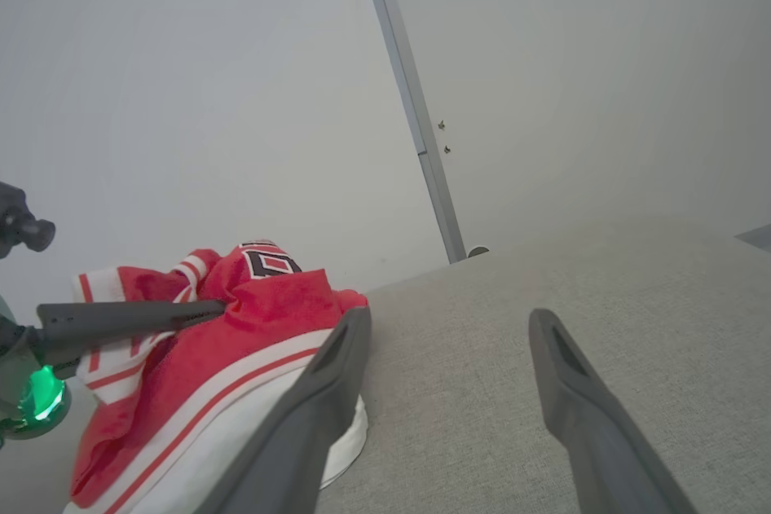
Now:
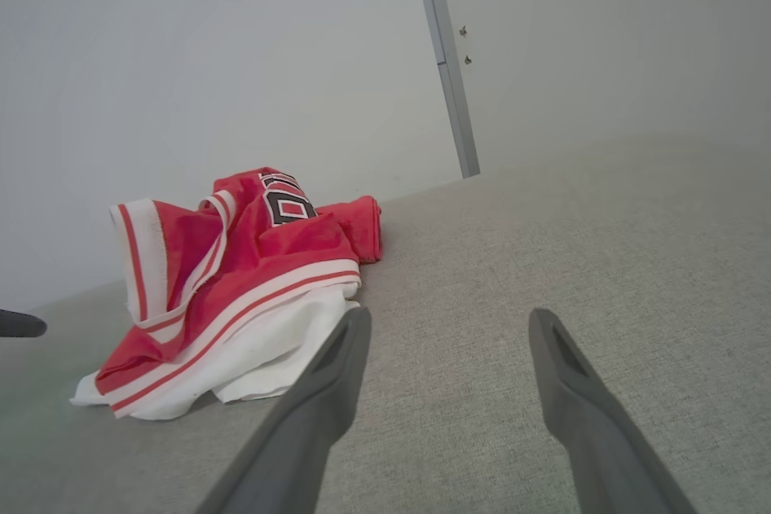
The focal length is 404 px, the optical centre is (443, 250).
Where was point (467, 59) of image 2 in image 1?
[446, 149]
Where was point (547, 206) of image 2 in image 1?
[527, 302]
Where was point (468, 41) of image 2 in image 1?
[447, 133]
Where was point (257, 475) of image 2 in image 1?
on the gripper
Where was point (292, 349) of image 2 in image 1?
hidden
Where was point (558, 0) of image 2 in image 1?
[526, 94]
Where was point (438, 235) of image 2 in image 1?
[424, 336]
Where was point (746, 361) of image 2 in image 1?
[724, 474]
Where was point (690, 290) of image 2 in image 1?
[667, 395]
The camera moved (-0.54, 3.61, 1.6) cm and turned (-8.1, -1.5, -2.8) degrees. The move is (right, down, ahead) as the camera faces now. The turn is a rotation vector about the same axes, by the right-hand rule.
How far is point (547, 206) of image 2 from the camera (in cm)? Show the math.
In image 1: (527, 302)
Lens distortion: small
Corrected for the turn = (527, 302) rotated by (8.1, 1.5, 2.8) degrees = (536, 249)
Shift in y = 249 − 206 = 43 px
Pixels from centre = 249 − 250 = -1 px
Depth = (focal length × move down − pixels from centre × move ahead) / shift = (404 × 3.61 − (-1) × 1.6) / 43 = (1458.44 − (-1.6)) / 43 = 1460.04 / 43 = 34.0 cm
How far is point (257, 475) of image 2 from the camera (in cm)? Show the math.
In image 1: it moves with the camera, so can't triangulate
Estimated depth ≈ 6.4 cm
